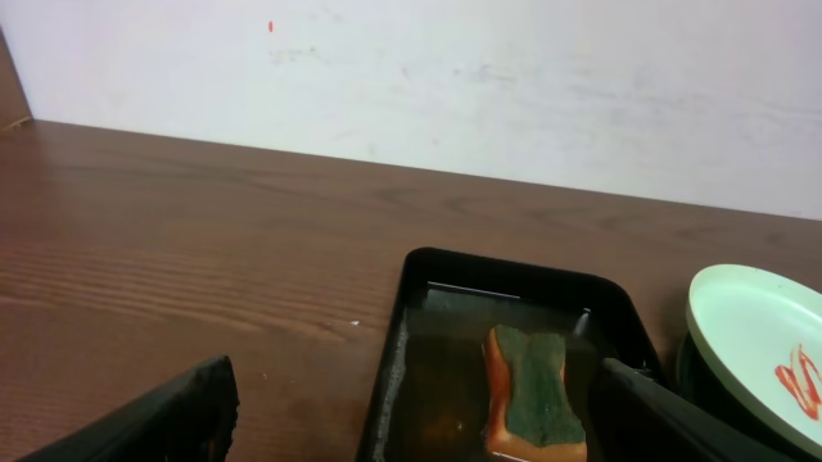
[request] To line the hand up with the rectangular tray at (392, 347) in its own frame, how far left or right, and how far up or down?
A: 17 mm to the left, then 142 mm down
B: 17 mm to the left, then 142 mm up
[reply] A
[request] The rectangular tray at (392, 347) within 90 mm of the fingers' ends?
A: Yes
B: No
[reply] B
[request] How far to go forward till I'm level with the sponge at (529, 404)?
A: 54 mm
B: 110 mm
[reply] B
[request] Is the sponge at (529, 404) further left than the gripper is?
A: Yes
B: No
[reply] B
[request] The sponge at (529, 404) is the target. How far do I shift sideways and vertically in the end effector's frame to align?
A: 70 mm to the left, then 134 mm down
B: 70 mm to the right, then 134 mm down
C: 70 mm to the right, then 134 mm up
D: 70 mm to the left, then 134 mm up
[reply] B
